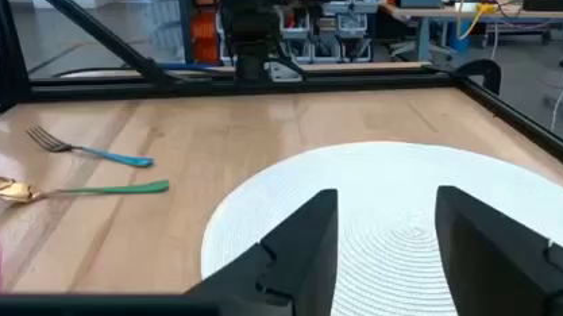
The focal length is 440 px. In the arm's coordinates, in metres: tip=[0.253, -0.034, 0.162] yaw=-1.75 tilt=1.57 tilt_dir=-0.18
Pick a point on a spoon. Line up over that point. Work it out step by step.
Spoon: pixel (73, 191)
Going straight down, the gripper lands: below the image
Gap right in the image ~ -0.284 m
Gap up in the image ~ 0.293 m
Image right, in the arm's axes = (cos(yaw), sin(yaw)) = (cos(-1.75), sin(-1.75)) = (-0.178, -0.984)
Image up, in the arm's axes = (-sin(yaw), cos(yaw)) = (0.984, -0.178)
Move = gap right * image right + gap up * image up = -0.284 * (-0.178, -0.984) + 0.293 * (0.984, -0.178) = (0.339, 0.227) m
New position = tip + move = (0.253, -0.034) + (0.339, 0.227) = (0.592, 0.193) m
Length of the move = sqrt(0.339**2 + 0.227**2) = 0.408 m
Already lined up (within 0.02 m)? 0.408 >= 0.02, so no
